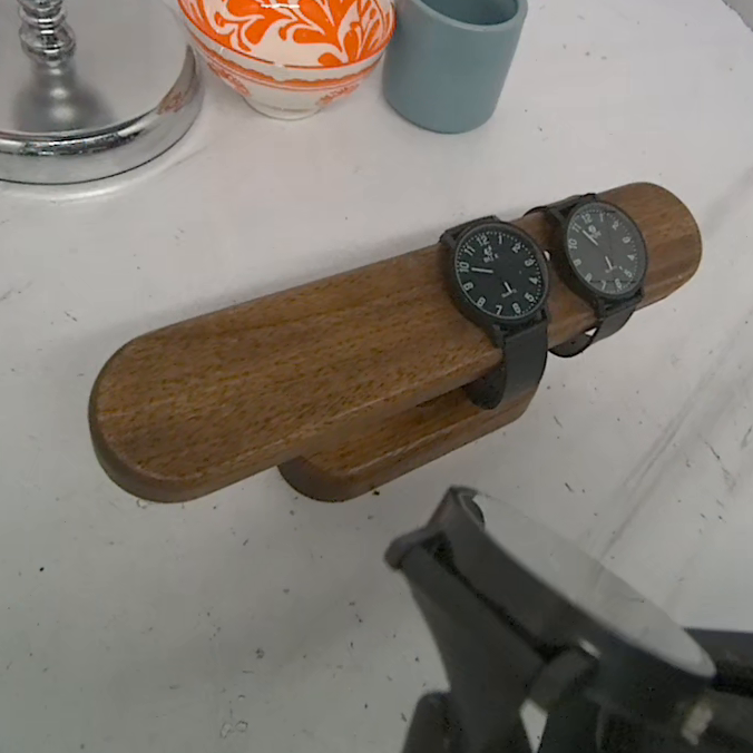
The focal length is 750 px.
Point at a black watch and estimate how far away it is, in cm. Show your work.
Pixel: (495, 255)
Edge pixels: (486, 218), (518, 396)
Size in pixels = sqrt((518 - 486)^2 + (396 - 218)^2) = 181 px
Physical size ≈ 6.4 cm
Depth = focal length * physical size / size in pixels = 750 * 6.4 / 181 = 26.5 cm
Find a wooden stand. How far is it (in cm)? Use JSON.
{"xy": [309, 380], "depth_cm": 24.3}
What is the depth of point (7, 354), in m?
0.304
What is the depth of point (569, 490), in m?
0.337
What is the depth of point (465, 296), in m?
0.267
